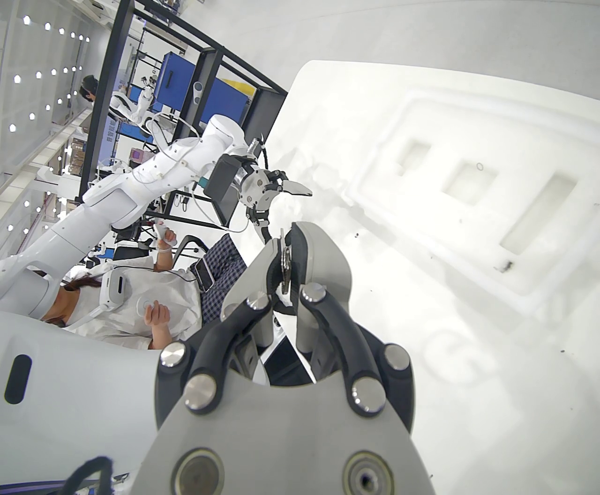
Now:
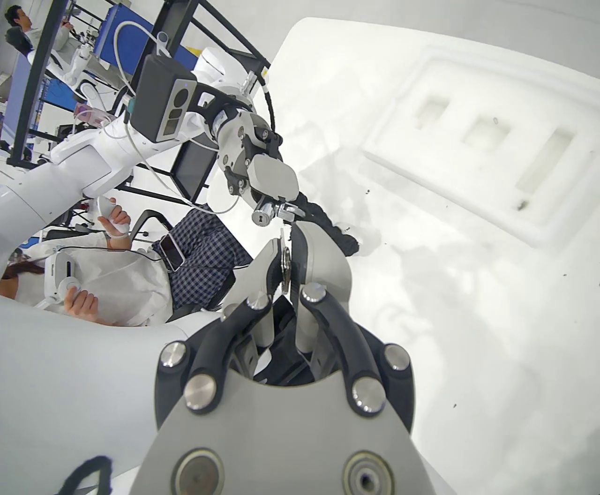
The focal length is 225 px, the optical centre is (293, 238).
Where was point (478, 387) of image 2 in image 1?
[455, 462]
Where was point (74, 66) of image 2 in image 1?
[139, 107]
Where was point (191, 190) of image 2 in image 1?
[227, 215]
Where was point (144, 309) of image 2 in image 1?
[179, 323]
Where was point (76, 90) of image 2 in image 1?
[142, 126]
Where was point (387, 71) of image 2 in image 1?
[377, 112]
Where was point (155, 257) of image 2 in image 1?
[191, 278]
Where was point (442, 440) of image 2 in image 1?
out of view
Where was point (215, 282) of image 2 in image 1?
hidden
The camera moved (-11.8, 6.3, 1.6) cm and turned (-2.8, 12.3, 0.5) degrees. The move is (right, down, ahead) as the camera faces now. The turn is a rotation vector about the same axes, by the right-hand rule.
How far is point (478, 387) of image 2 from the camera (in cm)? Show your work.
Same point in image 1: (455, 462)
Lens distortion: too large to triangulate
Depth: about 30.5 cm
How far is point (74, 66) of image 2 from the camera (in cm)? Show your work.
Same point in image 1: (139, 107)
Lens distortion: too large to triangulate
Depth: about 178.0 cm
